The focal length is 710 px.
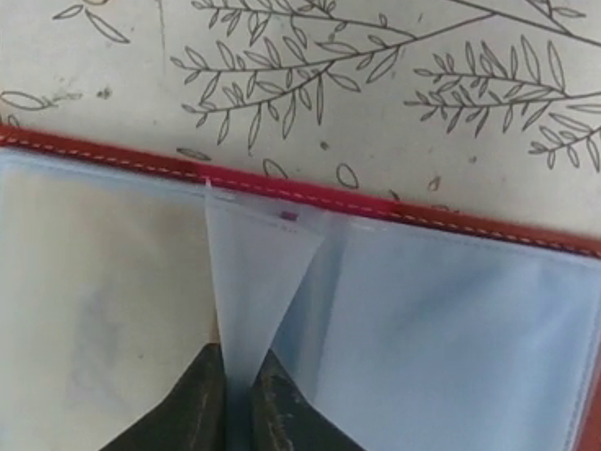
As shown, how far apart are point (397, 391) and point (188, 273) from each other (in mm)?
52

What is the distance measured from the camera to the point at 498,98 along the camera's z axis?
15.3 cm

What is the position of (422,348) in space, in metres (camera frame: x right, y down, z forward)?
(0.026, 0.027, 0.152)

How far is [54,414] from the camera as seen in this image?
0.160 meters

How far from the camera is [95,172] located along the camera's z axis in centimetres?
15.8

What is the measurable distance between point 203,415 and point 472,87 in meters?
0.091

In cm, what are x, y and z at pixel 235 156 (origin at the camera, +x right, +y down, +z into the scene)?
(-1.5, -1.5, 15.8)

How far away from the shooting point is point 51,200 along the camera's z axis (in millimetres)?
159

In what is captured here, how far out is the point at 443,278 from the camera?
152 mm

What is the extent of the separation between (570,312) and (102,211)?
0.339 ft

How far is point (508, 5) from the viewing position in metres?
0.151

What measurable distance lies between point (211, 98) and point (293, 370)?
62 mm

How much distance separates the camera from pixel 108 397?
0.519 ft

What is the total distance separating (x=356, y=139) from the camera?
0.510 ft

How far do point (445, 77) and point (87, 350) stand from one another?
0.324ft

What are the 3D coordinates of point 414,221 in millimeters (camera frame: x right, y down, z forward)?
(24, -1, 155)

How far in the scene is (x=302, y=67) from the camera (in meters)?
0.155

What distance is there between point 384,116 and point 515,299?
1.86 inches
